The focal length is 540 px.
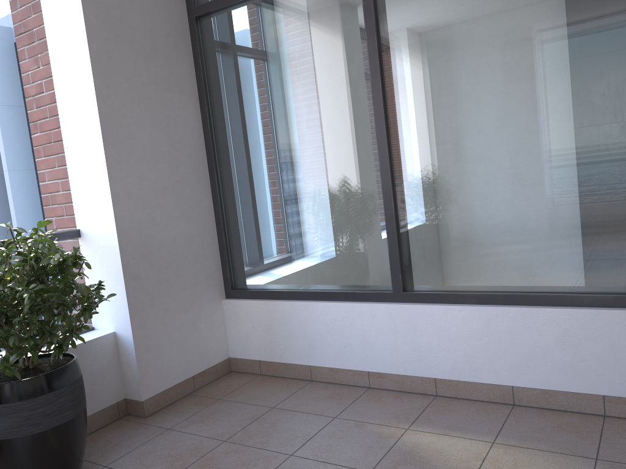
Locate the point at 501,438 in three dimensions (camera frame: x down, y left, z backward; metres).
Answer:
(0.90, -0.83, -2.39)

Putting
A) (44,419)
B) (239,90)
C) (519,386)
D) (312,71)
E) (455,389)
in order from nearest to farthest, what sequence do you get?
(44,419) → (519,386) → (455,389) → (312,71) → (239,90)

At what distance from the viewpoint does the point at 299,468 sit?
2.34 m

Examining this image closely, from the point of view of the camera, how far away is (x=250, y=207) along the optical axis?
11.4 feet

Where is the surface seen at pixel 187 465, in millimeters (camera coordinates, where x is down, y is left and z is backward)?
(1057, 574, -2477)

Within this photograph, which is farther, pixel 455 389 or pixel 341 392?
pixel 341 392

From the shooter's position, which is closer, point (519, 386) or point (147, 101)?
point (519, 386)

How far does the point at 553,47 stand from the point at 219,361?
2664 mm

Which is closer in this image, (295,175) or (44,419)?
(44,419)

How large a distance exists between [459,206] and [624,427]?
1227mm

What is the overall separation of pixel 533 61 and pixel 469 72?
297mm

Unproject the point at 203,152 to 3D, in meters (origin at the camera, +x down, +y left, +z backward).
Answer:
(-0.54, 0.72, -3.57)

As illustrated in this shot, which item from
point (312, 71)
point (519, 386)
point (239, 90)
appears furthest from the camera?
point (239, 90)

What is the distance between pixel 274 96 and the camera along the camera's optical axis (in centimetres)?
327

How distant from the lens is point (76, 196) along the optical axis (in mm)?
3114

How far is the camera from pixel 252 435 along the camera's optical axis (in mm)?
2700

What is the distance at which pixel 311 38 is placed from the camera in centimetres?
308

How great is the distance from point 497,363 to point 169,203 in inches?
81.5

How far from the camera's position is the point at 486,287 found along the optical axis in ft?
9.01

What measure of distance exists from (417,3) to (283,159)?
114 cm

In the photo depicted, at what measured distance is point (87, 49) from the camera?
2.88 meters

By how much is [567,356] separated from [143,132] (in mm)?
2548

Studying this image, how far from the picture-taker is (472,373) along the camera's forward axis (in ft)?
9.14
